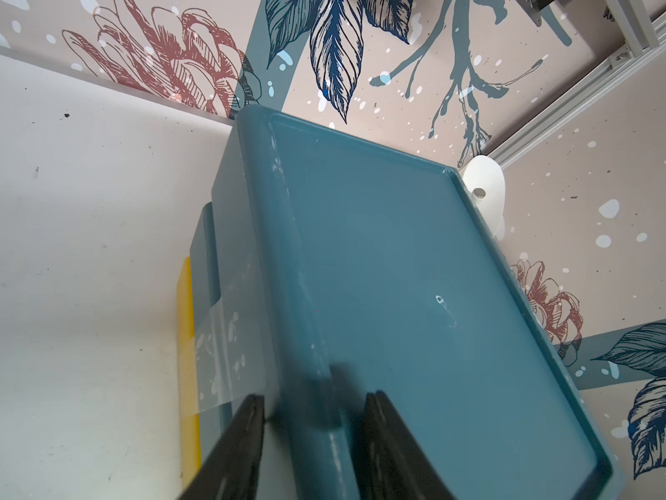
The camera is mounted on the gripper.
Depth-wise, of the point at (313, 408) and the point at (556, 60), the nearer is the point at (313, 408).
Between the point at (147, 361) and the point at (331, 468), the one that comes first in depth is the point at (331, 468).
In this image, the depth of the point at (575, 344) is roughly 63.6 cm.
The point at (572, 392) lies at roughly 17.8 cm from the camera.
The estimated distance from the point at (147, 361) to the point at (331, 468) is 24.6 cm.
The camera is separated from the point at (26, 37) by 31.9 cm.
